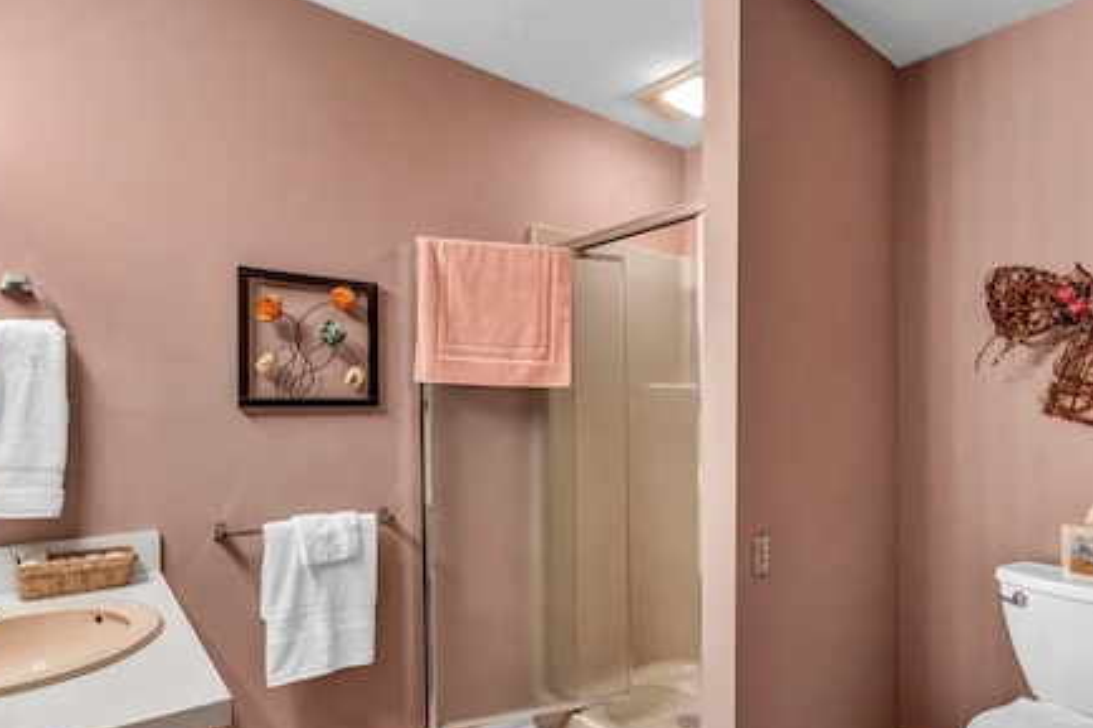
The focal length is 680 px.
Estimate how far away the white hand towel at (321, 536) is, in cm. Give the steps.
Endpoints: (294, 536), (360, 536)
Physical size ≈ 19.3 cm
Apparent size = 360 − 294 = 66 px
Distance = focal length × physical size ÷ apparent size = 680 × 19.3 ÷ 66 = 198.8 cm
